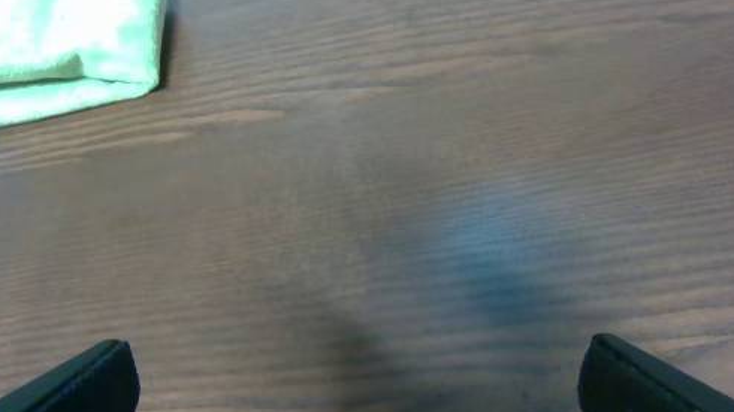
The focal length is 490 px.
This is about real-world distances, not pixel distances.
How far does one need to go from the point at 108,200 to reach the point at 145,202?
0.026 metres

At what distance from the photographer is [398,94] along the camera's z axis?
30.2cm

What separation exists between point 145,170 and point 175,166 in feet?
0.068

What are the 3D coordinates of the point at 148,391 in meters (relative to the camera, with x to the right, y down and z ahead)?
(-0.100, 0.085, 0.220)

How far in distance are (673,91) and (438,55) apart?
0.443 ft

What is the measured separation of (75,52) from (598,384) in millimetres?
368

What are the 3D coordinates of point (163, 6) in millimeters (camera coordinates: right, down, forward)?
(-160, -156, 367)

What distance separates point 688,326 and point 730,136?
0.109 meters

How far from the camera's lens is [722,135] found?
9.72 inches

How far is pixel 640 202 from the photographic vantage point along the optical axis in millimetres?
234

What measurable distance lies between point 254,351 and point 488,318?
0.106m

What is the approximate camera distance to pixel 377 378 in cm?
20.8

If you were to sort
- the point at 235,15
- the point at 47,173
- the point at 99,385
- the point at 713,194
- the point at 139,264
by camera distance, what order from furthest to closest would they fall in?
the point at 235,15 → the point at 47,173 → the point at 139,264 → the point at 713,194 → the point at 99,385

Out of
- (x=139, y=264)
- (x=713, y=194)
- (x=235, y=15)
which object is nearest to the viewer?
(x=713, y=194)

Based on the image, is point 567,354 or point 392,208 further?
point 392,208

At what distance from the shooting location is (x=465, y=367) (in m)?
0.204

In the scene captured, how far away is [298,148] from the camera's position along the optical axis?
29.0cm

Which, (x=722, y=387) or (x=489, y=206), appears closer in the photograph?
(x=722, y=387)

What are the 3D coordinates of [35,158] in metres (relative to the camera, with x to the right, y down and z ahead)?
(-0.231, -0.033, 0.326)

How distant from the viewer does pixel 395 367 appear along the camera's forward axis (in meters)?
0.209

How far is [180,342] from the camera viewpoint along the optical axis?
23.1cm

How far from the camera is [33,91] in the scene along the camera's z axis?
0.340 metres

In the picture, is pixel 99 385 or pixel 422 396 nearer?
pixel 99 385
